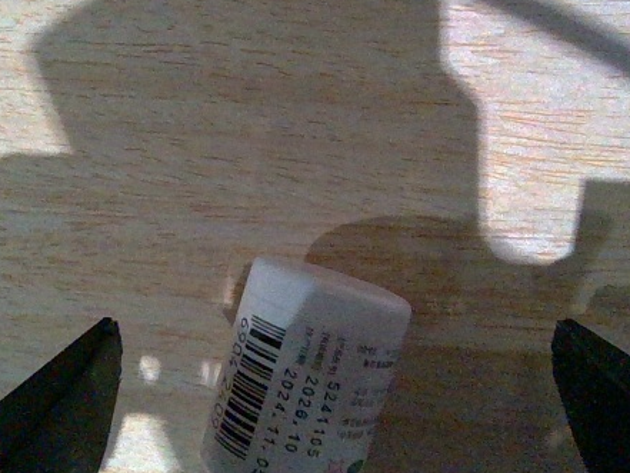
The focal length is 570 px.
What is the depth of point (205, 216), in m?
0.122
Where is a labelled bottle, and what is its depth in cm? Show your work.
Location: (300, 393)
Opposite edges: (216, 400), (370, 439)
Span in the image = sqrt((370 - 216)^2 + (439 - 400)^2) = 159 px
Physical span ≈ 2.7 cm
Distance = focal length * physical span / span in the image = 570 * 2.7 / 159 = 9.7 cm
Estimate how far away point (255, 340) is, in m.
0.093
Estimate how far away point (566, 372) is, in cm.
9.7
